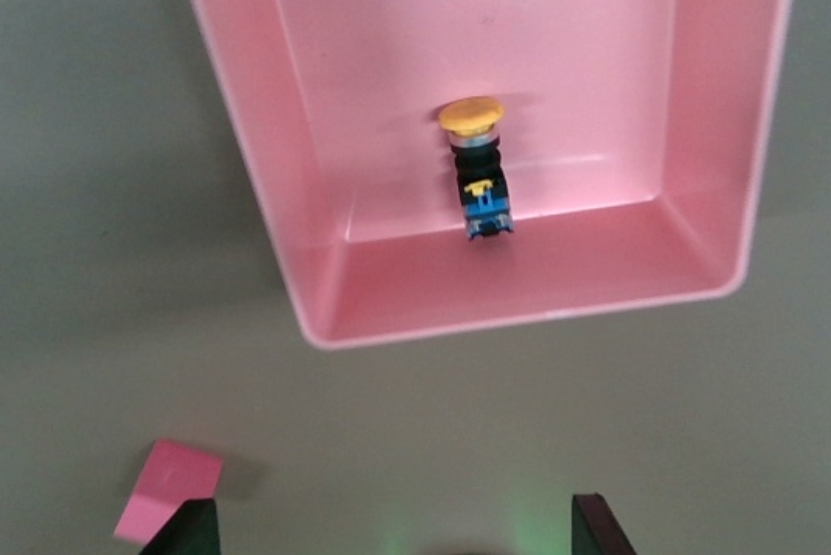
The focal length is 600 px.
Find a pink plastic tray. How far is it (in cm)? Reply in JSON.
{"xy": [623, 30], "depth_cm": 33.8}
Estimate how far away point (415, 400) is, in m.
0.497
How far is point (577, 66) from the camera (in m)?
0.349
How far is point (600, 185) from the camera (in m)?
0.392
